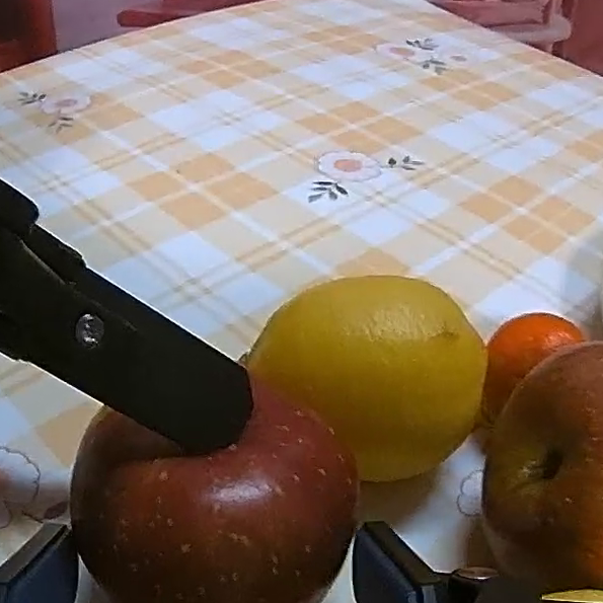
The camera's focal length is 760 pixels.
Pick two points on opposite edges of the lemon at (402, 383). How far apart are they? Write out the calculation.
Real span ≈ 5.7 cm
Edges: (305, 290), (461, 441)
Apparent span = √((461 − 305)² + (441 − 290)²) = 217 px
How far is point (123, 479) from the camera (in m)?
0.126
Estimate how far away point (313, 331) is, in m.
0.188
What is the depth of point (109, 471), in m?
0.128
